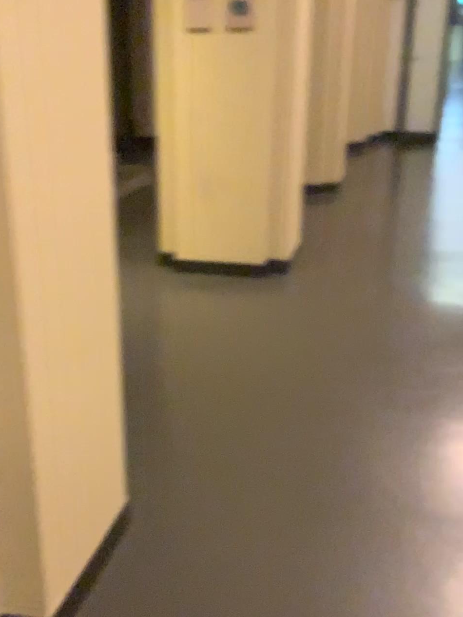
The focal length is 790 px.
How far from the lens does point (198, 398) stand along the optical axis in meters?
3.21

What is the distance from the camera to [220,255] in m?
4.77

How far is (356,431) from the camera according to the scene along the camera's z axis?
2.96m

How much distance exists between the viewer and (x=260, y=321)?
407 cm

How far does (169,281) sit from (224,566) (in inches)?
106

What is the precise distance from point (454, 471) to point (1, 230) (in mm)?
1795

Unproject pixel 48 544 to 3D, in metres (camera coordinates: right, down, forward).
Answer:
(-0.44, 0.57, 1.86)

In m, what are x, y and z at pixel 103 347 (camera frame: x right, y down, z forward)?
(-0.34, 0.10, 2.07)

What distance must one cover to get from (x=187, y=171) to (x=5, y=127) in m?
3.15

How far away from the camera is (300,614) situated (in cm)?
201

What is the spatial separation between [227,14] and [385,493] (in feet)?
9.50

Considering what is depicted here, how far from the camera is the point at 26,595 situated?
1.83 meters

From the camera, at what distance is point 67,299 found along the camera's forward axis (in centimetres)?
194

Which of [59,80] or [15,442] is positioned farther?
[59,80]

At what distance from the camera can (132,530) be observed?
7.64 ft

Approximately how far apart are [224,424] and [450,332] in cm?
151

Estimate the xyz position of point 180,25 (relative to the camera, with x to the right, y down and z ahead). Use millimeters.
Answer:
(-282, -1549, 4380)

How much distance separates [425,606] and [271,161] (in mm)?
3040

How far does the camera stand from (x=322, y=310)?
4.24 metres
